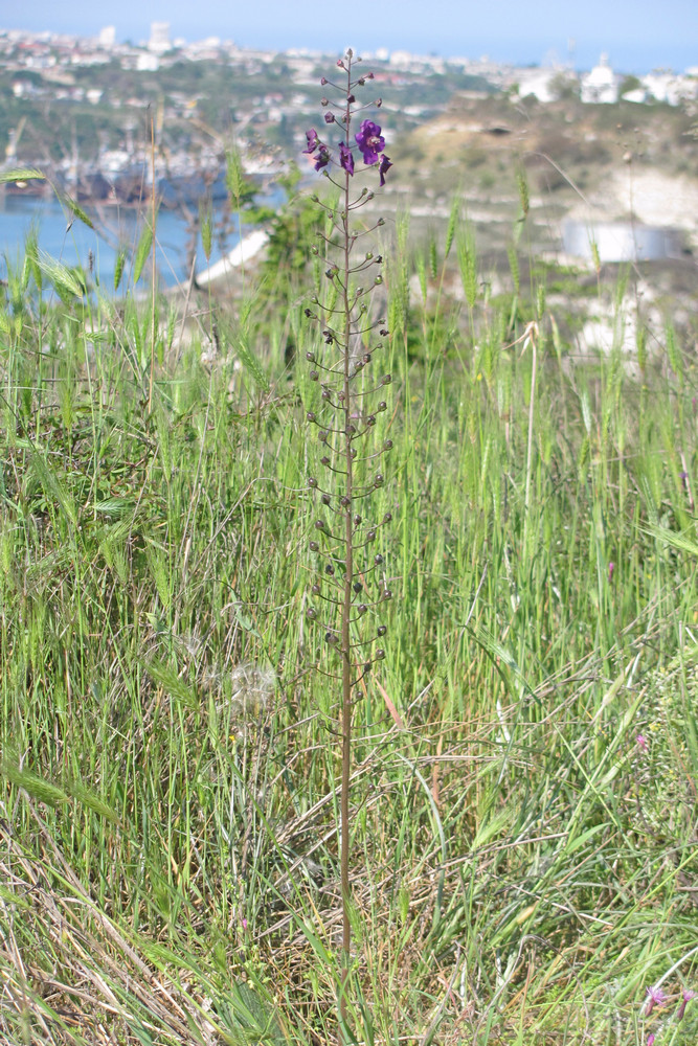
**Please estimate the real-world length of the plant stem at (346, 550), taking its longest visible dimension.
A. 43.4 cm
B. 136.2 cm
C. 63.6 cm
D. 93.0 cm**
C

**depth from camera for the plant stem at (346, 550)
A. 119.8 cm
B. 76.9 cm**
B

